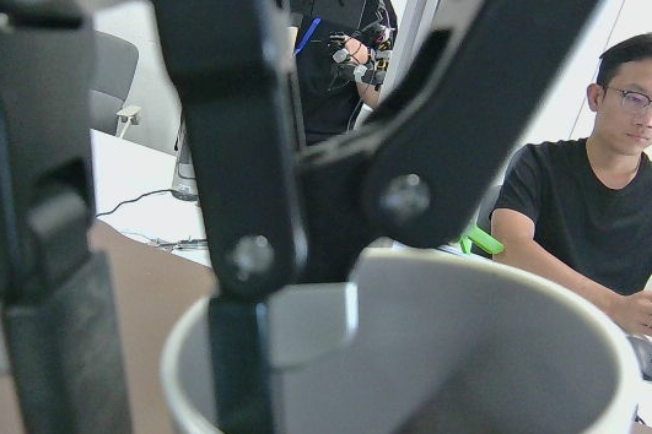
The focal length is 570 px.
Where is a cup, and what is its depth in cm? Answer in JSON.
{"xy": [480, 383], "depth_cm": 14.2}
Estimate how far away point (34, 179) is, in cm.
8.2
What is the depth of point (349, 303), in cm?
8.8
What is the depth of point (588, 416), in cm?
11.8
